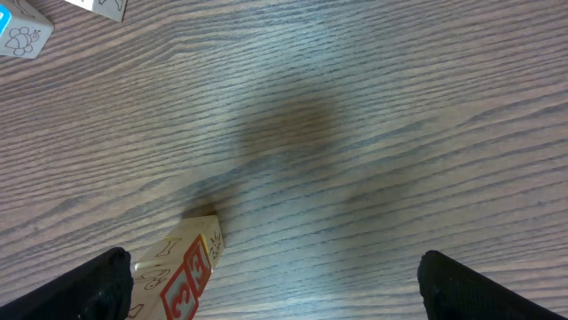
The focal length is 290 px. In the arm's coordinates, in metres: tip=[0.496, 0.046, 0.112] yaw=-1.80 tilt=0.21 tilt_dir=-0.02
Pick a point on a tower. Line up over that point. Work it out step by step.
Tower: pixel (180, 266)
Spot straight below the gripper: (289, 171)
Error right in the image ≈ -0.057 m
Error up in the image ≈ -0.036 m
Image right, in the arm's axes = (cos(yaw), sin(yaw)) = (cos(-1.80), sin(-1.80)) = (-0.227, -0.974)
Image up, in the arm's axes = (-sin(yaw), cos(yaw)) = (0.974, -0.227)
Move = error right × image right + error up × image up = -0.057 × (-0.227, -0.974) + (-0.036) × (0.974, -0.227) = (-0.022, 0.064) m
Goal = tip + move = (0.496, 0.046) + (-0.022, 0.064) = (0.474, 0.110) m
Distance to move = √((-0.022)² + 0.064²) = 0.068 m
Lined up already (within 0.02 m)? 0.068 ≥ 0.02, so no
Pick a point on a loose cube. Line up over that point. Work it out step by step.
Loose cube: pixel (21, 32)
Spot straight below the gripper: (289, 171)
Error right in the image ≈ -0.167 m
Error up in the image ≈ 0.091 m
Image right, in the arm's axes = (cos(yaw), sin(yaw)) = (cos(-1.80), sin(-1.80)) = (-0.227, -0.974)
Image up, in the arm's axes = (-sin(yaw), cos(yaw)) = (0.974, -0.227)
Move = error right × image right + error up × image up = -0.167 × (-0.227, -0.974) + 0.091 × (0.974, -0.227) = (0.127, 0.142) m
Goal = tip + move = (0.496, 0.046) + (0.127, 0.142) = (0.623, 0.188) m
Distance to move = √(0.127² + 0.142²) = 0.191 m
Lined up already (within 0.02 m)? 0.191 ≥ 0.02, so no
